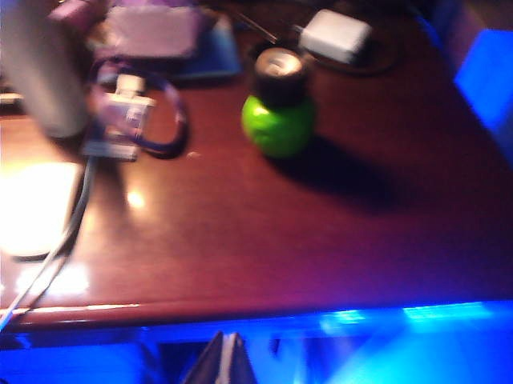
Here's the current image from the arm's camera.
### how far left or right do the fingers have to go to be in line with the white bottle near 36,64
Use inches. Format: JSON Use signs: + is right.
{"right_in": -8.4}

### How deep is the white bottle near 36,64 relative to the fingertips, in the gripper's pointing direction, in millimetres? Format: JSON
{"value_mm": 302}

